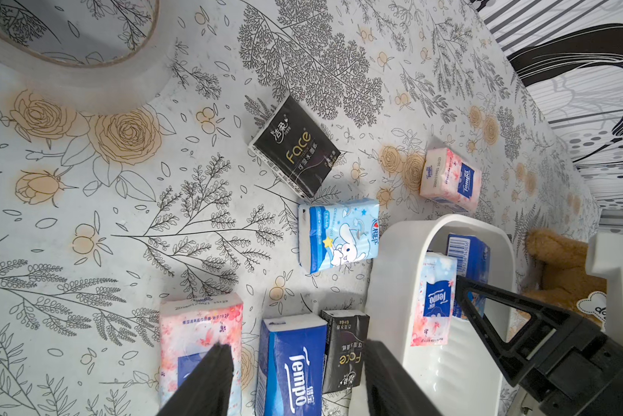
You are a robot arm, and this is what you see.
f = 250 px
the light blue cartoon packet breadth (centimetres) = 4.9
